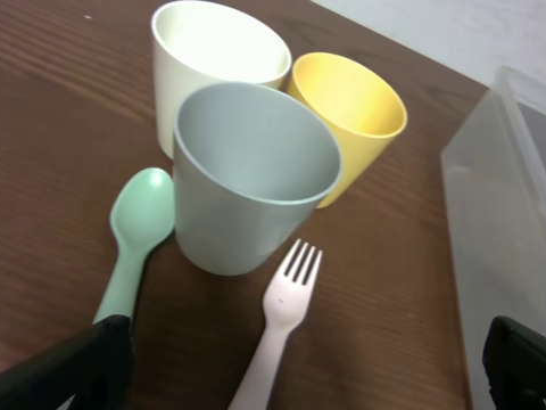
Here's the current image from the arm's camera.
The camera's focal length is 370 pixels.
<question>which way to nudge the arm for the green spoon, left or right
Answer in JSON.</question>
<answer>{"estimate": "left"}</answer>
<question>Tell me which way, left or right, the TCP should go for the yellow cup. Answer in JSON.</question>
<answer>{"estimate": "right"}</answer>
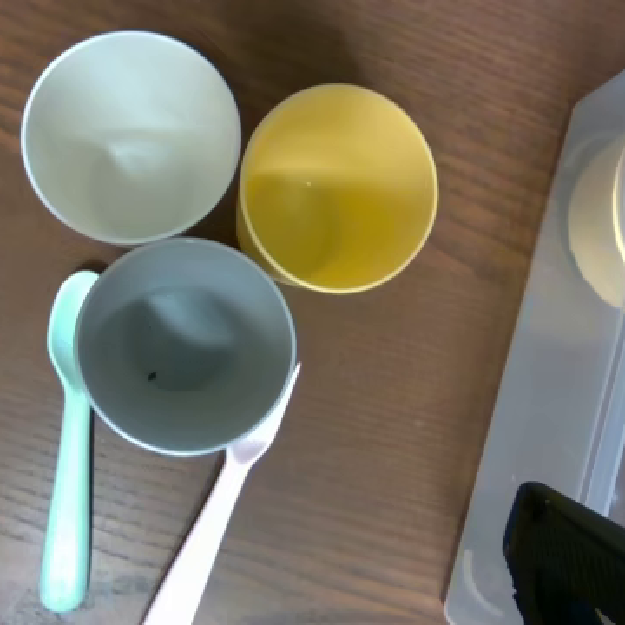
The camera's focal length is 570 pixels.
<question>which way to nudge the arm for the teal spoon, left or right
Answer in JSON.</question>
<answer>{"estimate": "left"}</answer>
<question>Tell me which way, left or right, the TCP should go for the yellow cup. Answer in JSON.</question>
<answer>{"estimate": "right"}</answer>
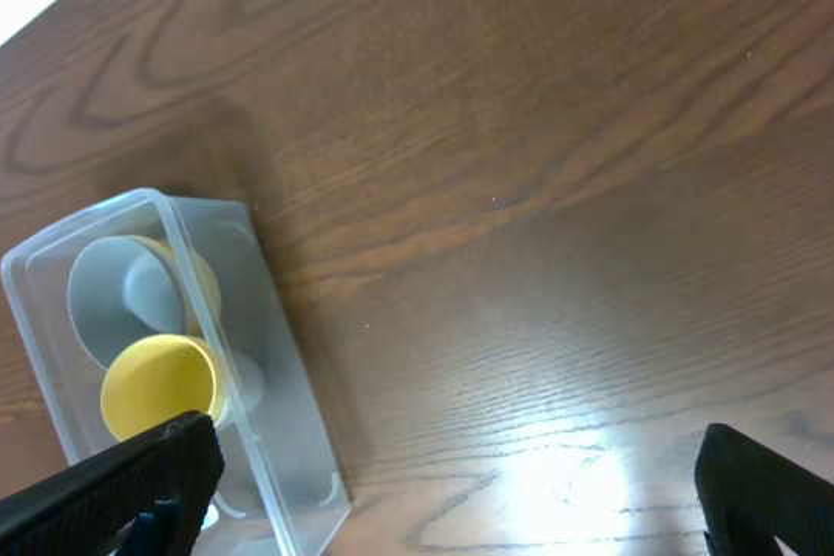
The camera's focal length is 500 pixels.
<question>which way to nudge the arm for the yellow cup at (162, 383), left or right
Answer in JSON.</question>
<answer>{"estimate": "left"}</answer>
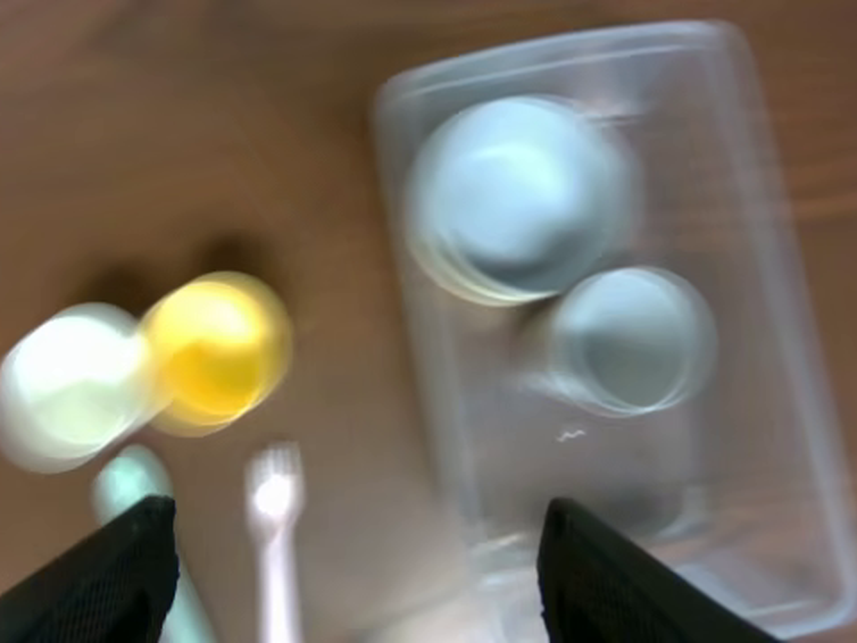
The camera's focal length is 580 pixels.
<question>which way to nudge the arm for the fork, left or right
Answer in JSON.</question>
<answer>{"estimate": "left"}</answer>
